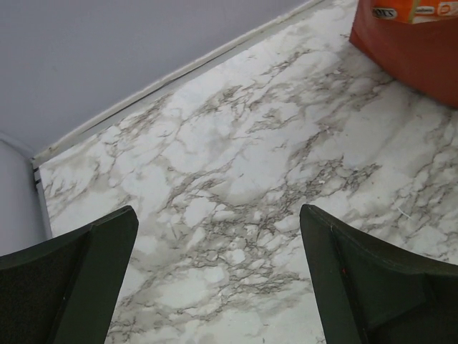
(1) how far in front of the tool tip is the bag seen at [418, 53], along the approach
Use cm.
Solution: About 30.0 cm.
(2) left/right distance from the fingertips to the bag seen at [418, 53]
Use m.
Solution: 0.274 m right.
